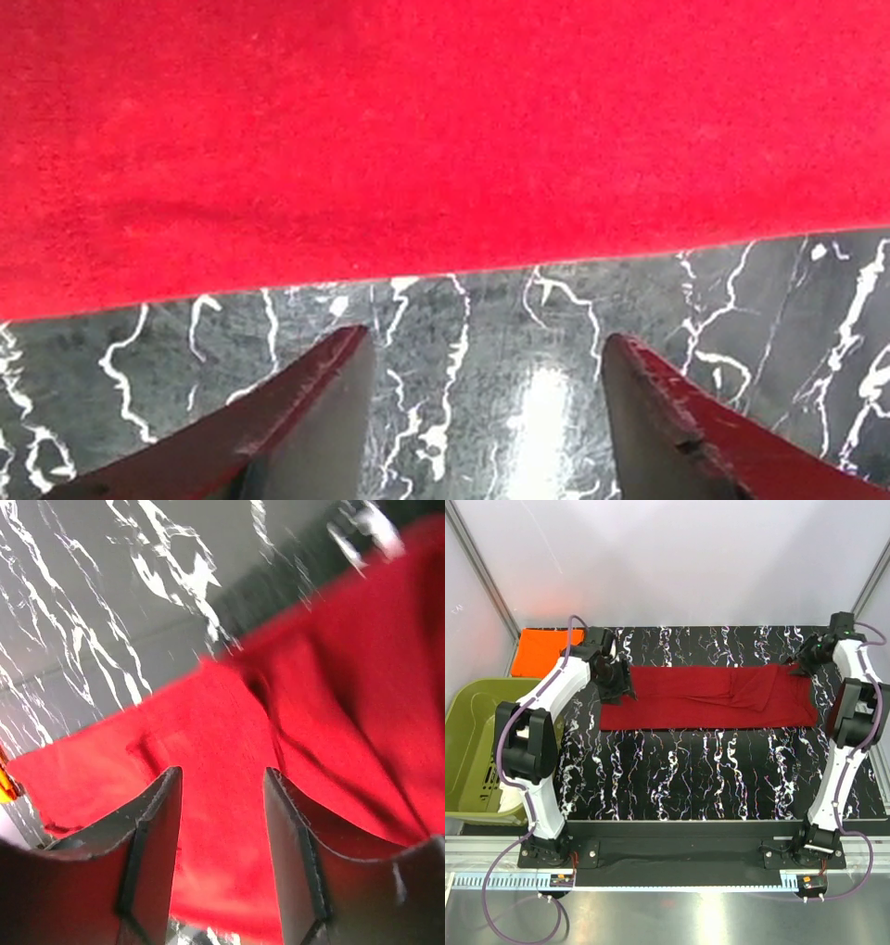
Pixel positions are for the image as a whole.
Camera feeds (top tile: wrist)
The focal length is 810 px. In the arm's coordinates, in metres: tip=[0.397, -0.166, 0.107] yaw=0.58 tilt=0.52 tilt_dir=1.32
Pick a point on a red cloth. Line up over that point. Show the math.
Red cloth: at (514, 32)
Where the gripper would land: (361, 156)
Error right in the picture ≈ 0.046 m
Error up in the picture ≈ 0.031 m
Picture right, in the arm's axes = (cos(yaw), sin(yaw)) = (cos(0.58), sin(0.58)) = (0.836, 0.548)
Picture up, in the arm's axes = (-sin(yaw), cos(yaw)) = (-0.548, 0.836)
Move = error right × picture right + error up × picture up = 0.046 × (0.836, 0.548) + 0.031 × (-0.548, 0.836) = (0.021, 0.051) m
Goal = tip + move = (0.397, -0.166) + (0.021, 0.051) = (0.418, -0.115) m
Length of the move = √(0.021² + 0.051²) = 0.055 m
Lined up before the move (within 0.02 m)? 0.055 ≥ 0.02, so no
